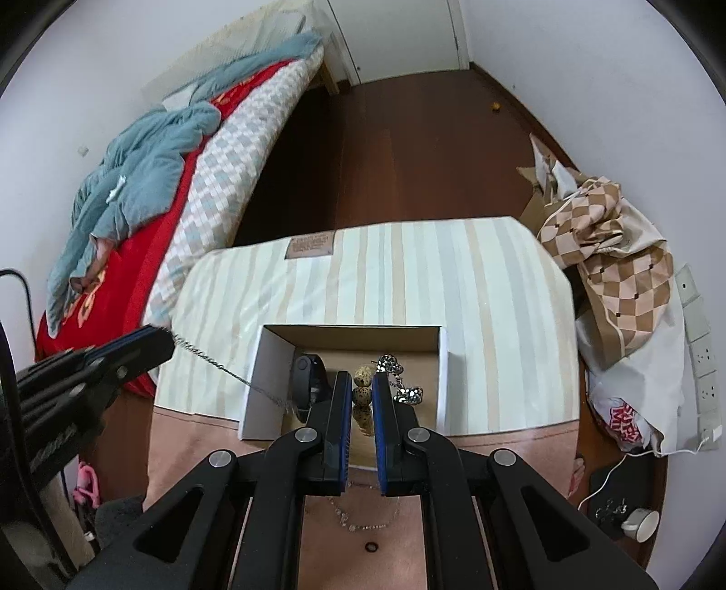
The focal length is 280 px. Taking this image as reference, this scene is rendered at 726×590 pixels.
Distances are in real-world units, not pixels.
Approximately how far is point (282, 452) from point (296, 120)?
2078 mm

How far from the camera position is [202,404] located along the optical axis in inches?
13.23

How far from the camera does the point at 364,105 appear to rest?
1.454 meters

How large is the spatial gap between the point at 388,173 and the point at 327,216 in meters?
0.325

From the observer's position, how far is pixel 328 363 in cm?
31.4

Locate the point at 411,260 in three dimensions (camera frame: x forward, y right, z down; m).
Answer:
(0.341, 0.062, -0.059)

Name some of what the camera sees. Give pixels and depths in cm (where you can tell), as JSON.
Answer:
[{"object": "cardboard box", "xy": [268, 359], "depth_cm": 27.9}, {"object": "silver chain", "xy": [218, 368]}]

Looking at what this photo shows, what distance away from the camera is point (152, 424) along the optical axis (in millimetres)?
350

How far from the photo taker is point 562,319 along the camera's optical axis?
0.831ft

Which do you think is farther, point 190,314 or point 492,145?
point 492,145

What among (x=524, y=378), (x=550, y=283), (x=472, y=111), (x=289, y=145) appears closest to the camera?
(x=524, y=378)

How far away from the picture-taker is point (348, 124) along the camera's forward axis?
1.383 meters

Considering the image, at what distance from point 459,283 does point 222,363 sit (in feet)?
1.080

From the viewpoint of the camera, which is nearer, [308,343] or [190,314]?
[308,343]

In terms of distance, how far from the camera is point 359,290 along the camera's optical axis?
34.4cm

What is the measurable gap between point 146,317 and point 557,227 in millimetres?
875

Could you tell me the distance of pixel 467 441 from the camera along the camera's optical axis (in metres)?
0.240

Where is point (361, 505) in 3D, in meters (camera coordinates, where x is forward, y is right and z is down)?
(0.238, 0.001, 0.205)
